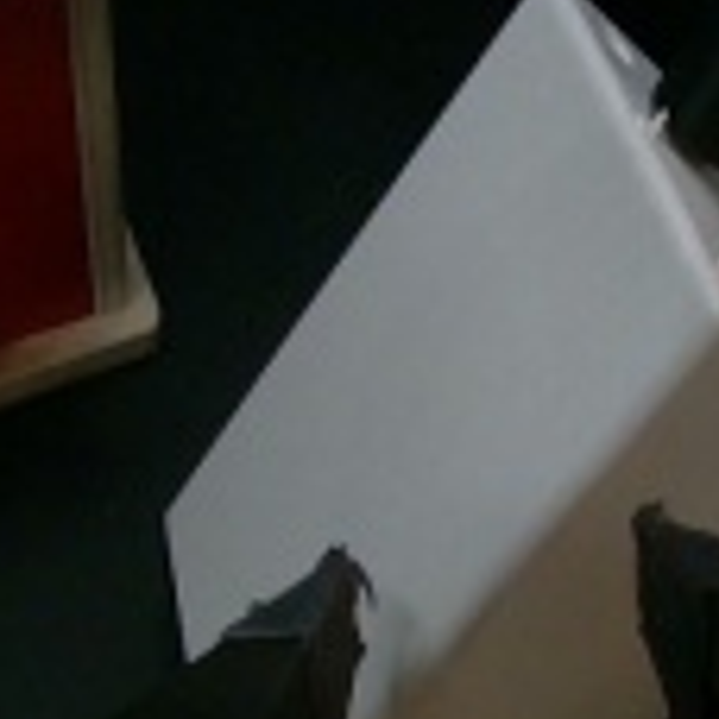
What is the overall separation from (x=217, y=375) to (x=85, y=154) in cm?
6.3

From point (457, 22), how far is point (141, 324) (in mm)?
178

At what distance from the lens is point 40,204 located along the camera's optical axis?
26.8 cm

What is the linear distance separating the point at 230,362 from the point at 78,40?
3.37 inches

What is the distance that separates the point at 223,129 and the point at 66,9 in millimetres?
116

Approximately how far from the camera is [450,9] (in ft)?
1.349

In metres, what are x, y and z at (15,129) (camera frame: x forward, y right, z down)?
(0.253, -0.082, -0.042)

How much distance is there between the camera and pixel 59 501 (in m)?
0.274

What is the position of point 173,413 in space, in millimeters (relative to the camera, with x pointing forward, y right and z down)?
(293, -53, 12)

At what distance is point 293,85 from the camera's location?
1.230 ft

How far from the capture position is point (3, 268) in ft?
0.894

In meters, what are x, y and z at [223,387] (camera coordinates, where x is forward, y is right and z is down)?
(0.300, -0.039, 0.007)

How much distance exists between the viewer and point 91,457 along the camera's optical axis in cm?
28.3

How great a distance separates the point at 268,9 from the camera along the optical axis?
1.299ft

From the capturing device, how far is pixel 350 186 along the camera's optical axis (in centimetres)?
35.1

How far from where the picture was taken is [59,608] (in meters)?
0.259
